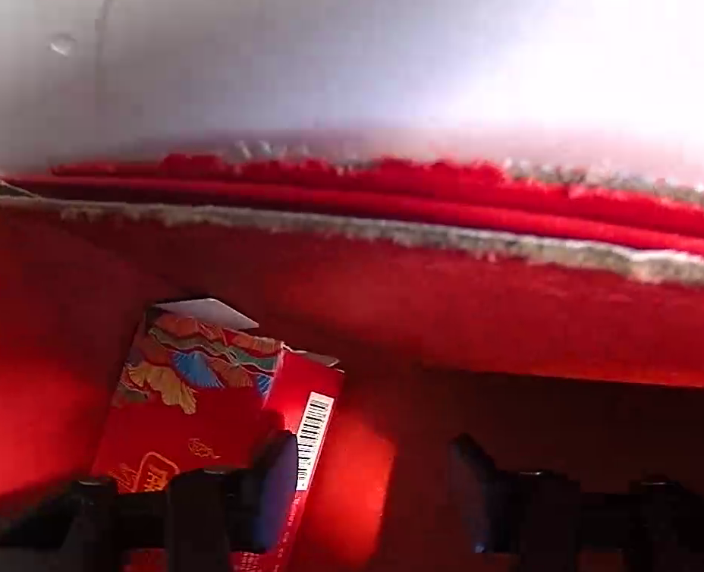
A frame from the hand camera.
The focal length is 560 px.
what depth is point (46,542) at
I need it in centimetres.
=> Point (46,542) sits about 7.3 cm away.
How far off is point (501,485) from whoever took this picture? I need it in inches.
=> It's roughly 3.8 in from the lens.
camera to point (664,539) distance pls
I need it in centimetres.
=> Point (664,539) sits about 6.5 cm away.
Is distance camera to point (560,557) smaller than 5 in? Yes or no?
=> yes
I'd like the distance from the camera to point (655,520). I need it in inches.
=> It's about 2.8 in away.
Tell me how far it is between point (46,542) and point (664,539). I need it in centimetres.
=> 9.3 cm
